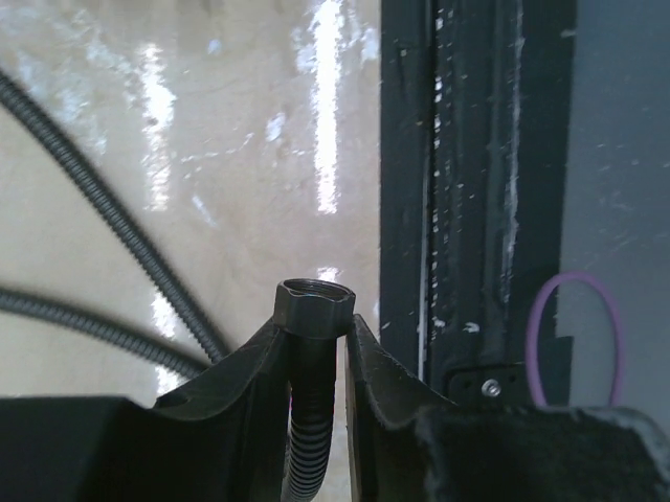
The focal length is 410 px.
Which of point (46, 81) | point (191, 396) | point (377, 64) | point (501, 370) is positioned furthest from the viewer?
point (501, 370)

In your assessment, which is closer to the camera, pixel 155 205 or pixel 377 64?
pixel 155 205

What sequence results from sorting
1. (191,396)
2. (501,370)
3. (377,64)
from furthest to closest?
(501,370)
(377,64)
(191,396)

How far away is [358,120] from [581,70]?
0.18 metres

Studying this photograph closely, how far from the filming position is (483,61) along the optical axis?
0.29 m

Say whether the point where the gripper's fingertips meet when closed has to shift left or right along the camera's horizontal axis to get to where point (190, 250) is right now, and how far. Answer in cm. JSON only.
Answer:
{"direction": "left", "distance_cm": 8.8}

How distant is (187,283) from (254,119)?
0.372 feet

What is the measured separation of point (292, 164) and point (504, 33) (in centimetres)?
17.9

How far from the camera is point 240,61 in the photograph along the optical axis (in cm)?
25.3

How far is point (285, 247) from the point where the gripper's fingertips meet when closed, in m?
0.13

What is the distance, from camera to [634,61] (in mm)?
317

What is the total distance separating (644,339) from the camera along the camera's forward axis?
0.35 metres

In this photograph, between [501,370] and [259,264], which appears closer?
[259,264]

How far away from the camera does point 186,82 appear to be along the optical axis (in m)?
0.25

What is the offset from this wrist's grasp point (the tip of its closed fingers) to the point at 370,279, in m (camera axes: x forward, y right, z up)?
(0.143, 0.028, 0.006)

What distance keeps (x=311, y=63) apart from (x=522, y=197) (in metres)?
0.18

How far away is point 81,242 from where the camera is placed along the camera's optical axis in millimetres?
242

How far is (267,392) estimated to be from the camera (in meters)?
0.09

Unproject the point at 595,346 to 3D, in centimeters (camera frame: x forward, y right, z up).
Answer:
(34.2, 21.5, -7.8)

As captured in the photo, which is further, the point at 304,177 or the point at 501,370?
the point at 501,370

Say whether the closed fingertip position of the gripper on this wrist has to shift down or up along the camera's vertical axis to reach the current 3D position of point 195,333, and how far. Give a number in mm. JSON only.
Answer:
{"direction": "down", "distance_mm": 26}

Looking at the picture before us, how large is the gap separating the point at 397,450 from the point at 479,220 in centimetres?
28.0

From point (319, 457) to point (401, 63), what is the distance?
25.1 cm

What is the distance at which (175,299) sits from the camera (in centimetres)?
25.6

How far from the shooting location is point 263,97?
0.849 feet

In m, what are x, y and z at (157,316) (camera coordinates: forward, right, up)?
(0.258, -0.117, -0.039)

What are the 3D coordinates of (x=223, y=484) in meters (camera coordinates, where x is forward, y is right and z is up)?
(0.060, -0.018, -0.034)
